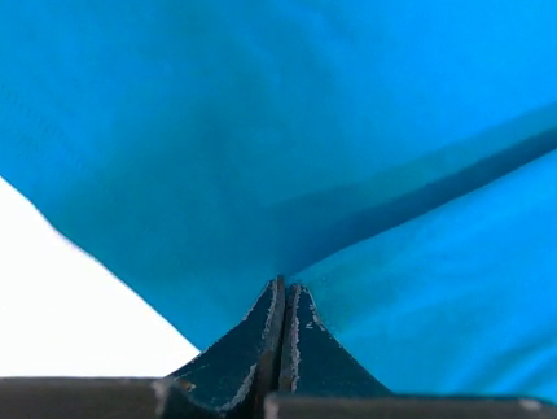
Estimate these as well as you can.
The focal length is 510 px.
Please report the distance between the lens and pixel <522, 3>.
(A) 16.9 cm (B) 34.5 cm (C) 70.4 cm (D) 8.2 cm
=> A
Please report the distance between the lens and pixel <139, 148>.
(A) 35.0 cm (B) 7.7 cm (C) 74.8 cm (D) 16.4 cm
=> D
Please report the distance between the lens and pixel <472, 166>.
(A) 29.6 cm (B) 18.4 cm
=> B
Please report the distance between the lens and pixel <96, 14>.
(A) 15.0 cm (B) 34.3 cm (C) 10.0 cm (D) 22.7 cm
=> A
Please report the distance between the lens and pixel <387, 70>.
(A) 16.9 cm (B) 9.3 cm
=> A
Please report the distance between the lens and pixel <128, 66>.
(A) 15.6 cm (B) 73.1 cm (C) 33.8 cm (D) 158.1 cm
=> A
